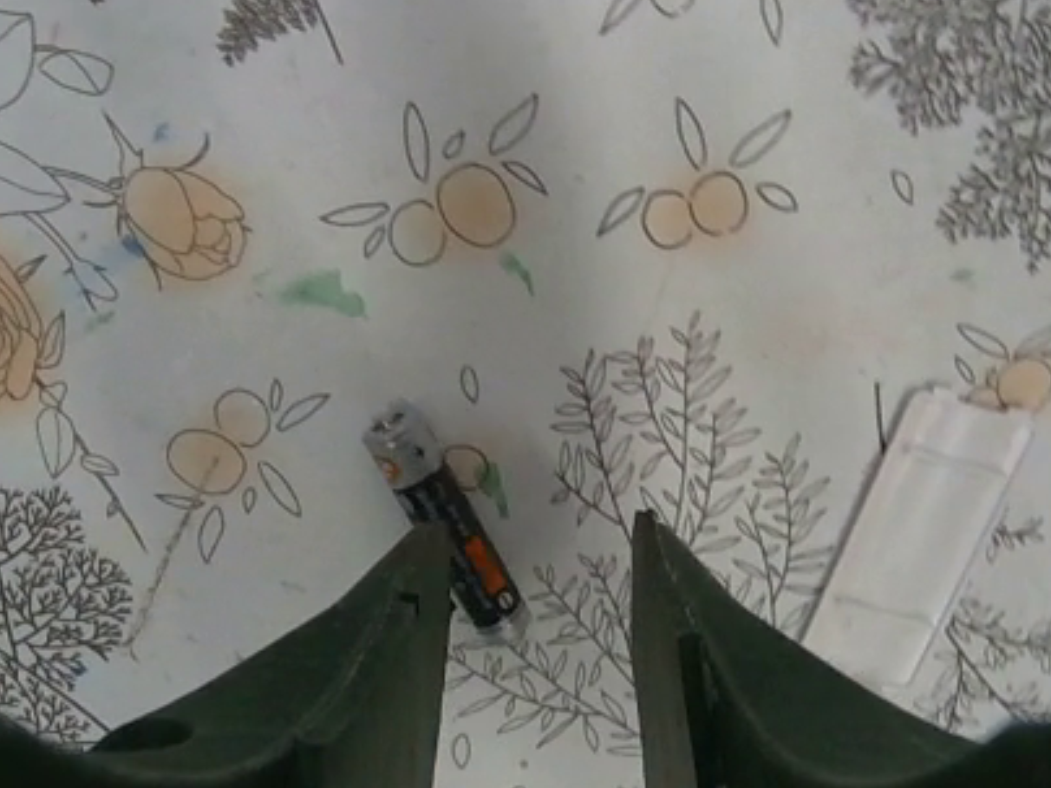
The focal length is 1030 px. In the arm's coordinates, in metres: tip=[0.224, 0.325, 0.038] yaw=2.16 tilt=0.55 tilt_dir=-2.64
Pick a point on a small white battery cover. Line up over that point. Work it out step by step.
Small white battery cover: pixel (932, 503)
Spot straight below the gripper: (535, 484)
Gap right in the picture ≈ 0.068 m
Gap up in the picture ≈ -0.005 m
Picture right, in the arm's axes = (cos(yaw), sin(yaw)) = (cos(2.16), sin(2.16)) = (-0.556, 0.831)
Picture up, in the arm's axes = (-sin(yaw), cos(yaw)) = (-0.831, -0.556)
Move = gap right · picture right + gap up · picture up = 0.068 · (-0.556, 0.831) + (-0.005) · (-0.831, -0.556) = (-0.034, 0.059) m
Target = tip + move = (0.224, 0.325) + (-0.034, 0.059) = (0.190, 0.384) m
Length of the move = √((-0.034)² + 0.059²) = 0.068 m
Lined up already (within 0.02 m)? 0.068 ≥ 0.02, so no
